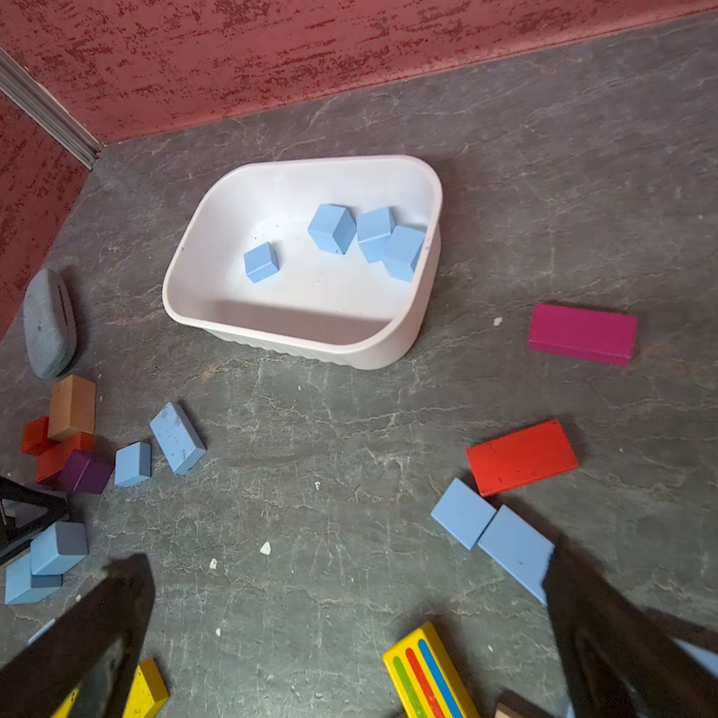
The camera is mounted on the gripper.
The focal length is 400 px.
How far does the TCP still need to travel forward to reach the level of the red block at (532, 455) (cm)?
13.7 cm.

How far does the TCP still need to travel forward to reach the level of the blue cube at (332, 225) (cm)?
31.3 cm.

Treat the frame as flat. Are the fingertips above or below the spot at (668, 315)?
Below.

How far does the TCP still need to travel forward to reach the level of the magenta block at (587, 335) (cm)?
18.2 cm.

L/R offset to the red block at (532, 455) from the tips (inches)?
Right: 4.6 in.

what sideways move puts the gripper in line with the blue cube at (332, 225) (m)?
Left: 0.012 m.

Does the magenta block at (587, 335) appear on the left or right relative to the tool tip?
Right.

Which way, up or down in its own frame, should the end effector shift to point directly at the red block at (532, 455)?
Down.

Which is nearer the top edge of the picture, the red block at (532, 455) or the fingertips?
The red block at (532, 455).

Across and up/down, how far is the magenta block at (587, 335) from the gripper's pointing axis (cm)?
Right: 16.0 cm and down: 2.2 cm.

